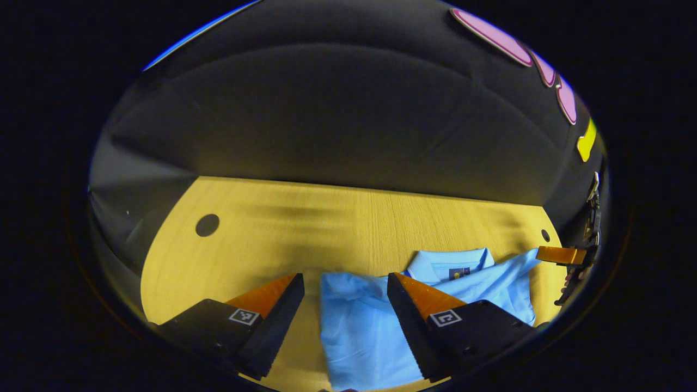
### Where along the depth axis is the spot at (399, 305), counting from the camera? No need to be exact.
10 cm

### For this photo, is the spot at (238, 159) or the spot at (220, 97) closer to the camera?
the spot at (220, 97)

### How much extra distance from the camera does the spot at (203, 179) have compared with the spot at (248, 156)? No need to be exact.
7 cm

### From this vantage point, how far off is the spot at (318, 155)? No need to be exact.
22 cm

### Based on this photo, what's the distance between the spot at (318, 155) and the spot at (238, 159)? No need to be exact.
14 cm

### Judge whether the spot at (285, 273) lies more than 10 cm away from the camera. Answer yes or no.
yes

